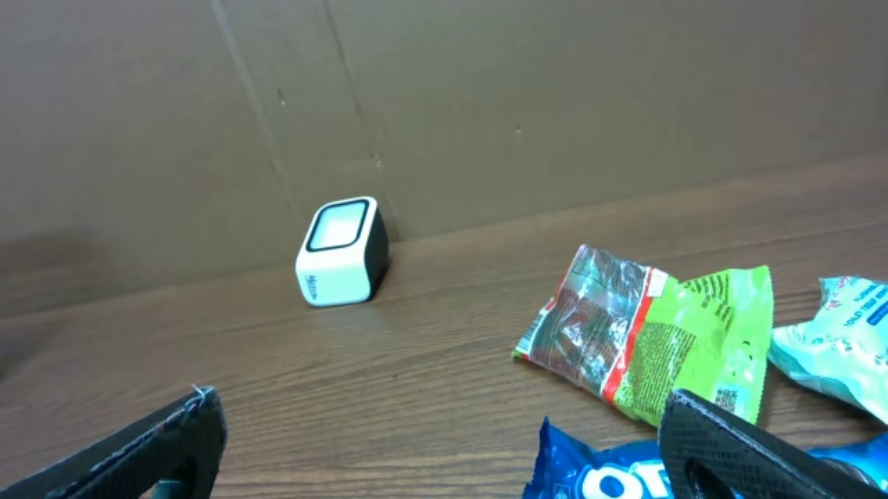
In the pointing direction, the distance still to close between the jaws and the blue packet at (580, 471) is 8.9cm.
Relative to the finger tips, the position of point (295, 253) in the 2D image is higher.
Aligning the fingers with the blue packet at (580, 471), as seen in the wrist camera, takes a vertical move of 12.8cm down.
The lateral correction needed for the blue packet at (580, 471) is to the right.
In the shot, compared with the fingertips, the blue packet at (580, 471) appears lower.
